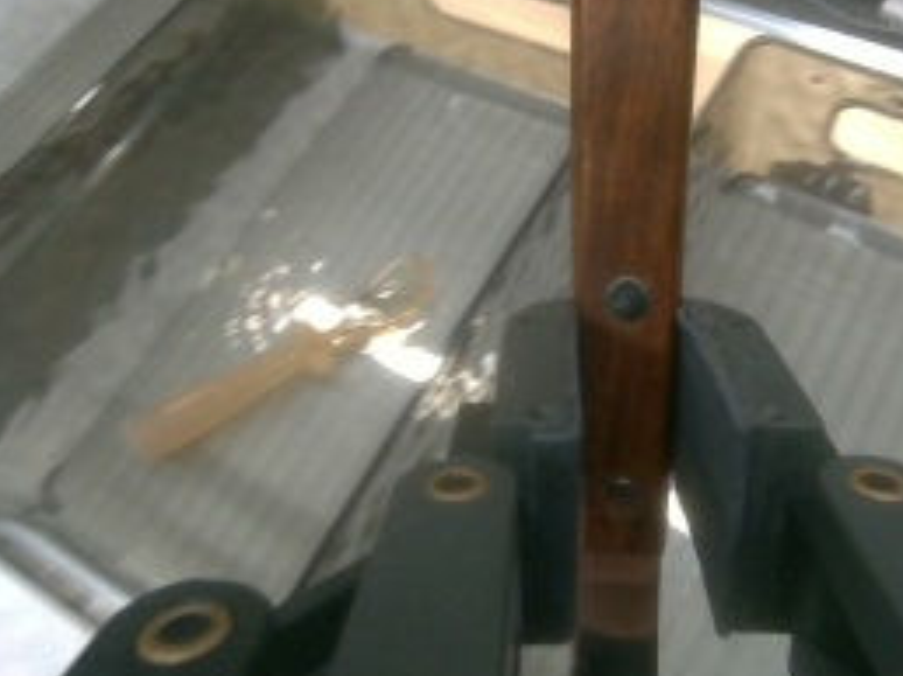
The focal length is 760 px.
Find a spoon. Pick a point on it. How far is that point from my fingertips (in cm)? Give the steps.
Where the fingertips would meet: pixel (619, 353), depth ≈ 11.2 cm
Spoon: pixel (393, 299), depth ≈ 31.5 cm
Forward = object depth − fingertip depth = 31.5 − 11.2 = 20.3 cm
Right of the fingertips ≈ -7.7 cm
Down from the fingertips ≈ -1.0 cm
Distance = √(forward² + right² + down²) = √(20.3² + (-7.7)² + (-1.0)²) = 21.7 cm
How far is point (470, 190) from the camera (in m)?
0.337
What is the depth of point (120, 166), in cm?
28.6
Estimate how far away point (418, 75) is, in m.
0.370
